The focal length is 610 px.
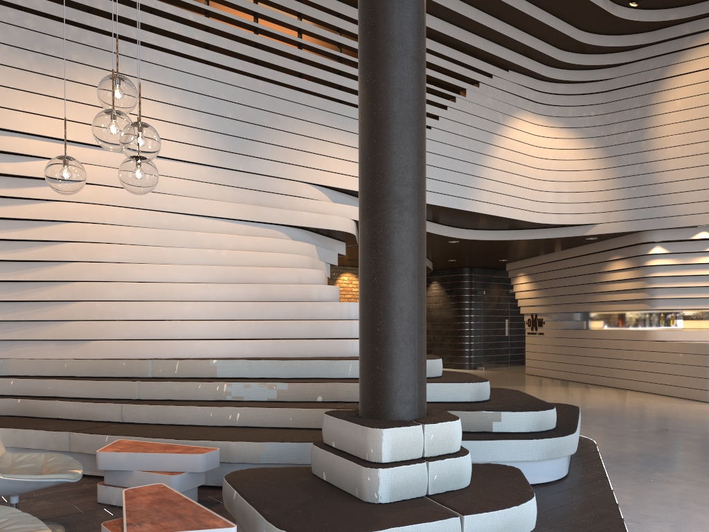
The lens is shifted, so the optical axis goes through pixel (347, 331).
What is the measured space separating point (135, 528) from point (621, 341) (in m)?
10.6

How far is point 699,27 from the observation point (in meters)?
9.13

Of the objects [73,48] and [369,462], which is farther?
[73,48]

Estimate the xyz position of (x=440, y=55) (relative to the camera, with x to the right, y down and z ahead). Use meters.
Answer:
(1.32, -3.95, 8.70)

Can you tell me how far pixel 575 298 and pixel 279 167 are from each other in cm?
782

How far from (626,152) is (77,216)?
8444 mm

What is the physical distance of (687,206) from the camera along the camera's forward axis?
939 cm

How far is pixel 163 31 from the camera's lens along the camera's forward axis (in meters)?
6.10

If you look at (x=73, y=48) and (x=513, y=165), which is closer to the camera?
(x=73, y=48)

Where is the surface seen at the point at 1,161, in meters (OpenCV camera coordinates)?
(-2.97, -1.46, 5.24)

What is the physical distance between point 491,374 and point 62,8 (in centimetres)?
1162

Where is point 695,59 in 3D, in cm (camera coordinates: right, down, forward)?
(530, -415, 929)

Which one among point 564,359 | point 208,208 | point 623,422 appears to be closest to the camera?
point 208,208

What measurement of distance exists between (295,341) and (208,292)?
99 cm

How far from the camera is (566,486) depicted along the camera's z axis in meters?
4.58

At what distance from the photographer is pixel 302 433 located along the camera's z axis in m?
4.75

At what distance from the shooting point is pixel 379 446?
298 centimetres

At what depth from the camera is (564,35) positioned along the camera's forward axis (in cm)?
928

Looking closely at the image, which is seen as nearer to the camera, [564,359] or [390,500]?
[390,500]

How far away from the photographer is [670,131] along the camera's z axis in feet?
31.2

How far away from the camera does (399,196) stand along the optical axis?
322cm

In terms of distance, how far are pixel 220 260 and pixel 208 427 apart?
6.29 feet

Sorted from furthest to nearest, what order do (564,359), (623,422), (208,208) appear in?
1. (564,359)
2. (623,422)
3. (208,208)
